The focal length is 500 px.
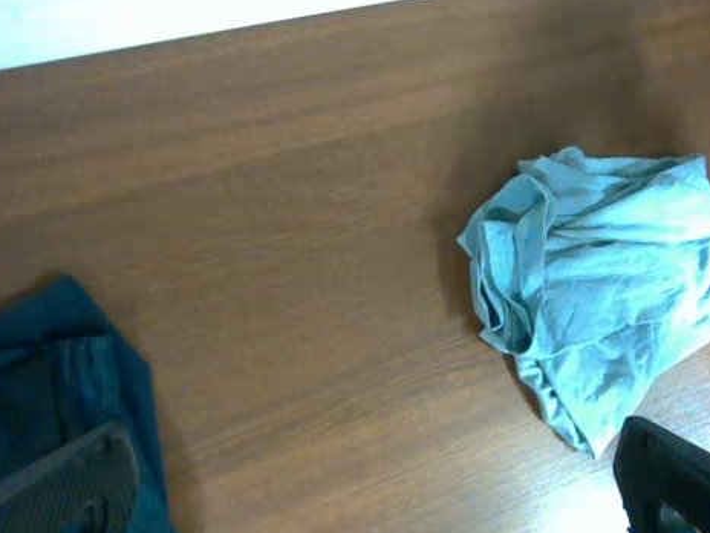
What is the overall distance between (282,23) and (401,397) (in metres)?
0.412

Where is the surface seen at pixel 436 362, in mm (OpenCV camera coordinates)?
(81, 94, 487)

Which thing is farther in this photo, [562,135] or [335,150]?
[562,135]

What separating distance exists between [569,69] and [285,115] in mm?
344

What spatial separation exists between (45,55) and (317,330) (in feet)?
1.216

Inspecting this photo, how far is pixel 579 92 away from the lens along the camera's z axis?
0.576 metres

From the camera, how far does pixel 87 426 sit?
0.398 meters

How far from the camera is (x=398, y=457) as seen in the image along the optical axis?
1.522ft

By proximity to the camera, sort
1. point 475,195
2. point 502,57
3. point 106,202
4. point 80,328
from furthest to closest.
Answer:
point 502,57 > point 475,195 > point 106,202 > point 80,328

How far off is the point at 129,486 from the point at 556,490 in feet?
1.592

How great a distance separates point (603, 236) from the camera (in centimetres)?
51.0

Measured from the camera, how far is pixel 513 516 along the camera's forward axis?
18.35 inches

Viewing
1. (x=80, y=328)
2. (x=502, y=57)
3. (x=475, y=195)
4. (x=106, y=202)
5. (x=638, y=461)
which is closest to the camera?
(x=638, y=461)

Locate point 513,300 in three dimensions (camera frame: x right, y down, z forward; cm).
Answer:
(15.6, 3.4, 48.2)

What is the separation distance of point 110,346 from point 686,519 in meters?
0.432

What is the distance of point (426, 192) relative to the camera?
0.523 meters

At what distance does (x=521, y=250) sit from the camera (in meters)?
0.489

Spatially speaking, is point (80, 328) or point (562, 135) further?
point (562, 135)

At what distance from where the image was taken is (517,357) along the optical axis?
486 mm

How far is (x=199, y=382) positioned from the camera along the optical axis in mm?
455

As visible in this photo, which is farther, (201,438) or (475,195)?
(475,195)

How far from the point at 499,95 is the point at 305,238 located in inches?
10.99

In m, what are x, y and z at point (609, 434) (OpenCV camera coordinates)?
(0.262, 0.172, 0.493)
